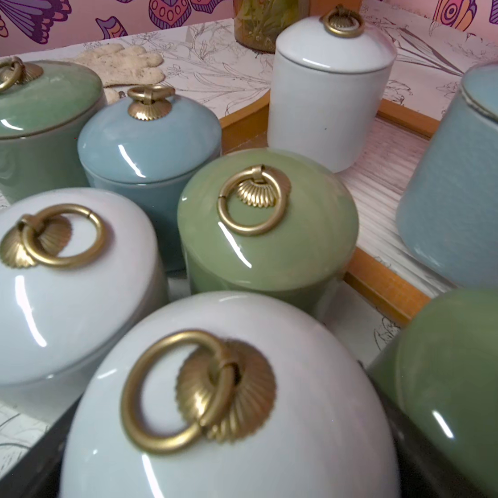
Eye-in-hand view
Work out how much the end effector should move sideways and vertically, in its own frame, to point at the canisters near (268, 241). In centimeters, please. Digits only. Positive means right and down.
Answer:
[+1.2, -3.7]
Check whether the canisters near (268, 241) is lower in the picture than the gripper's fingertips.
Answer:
no
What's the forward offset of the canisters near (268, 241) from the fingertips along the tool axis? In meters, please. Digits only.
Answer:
0.029
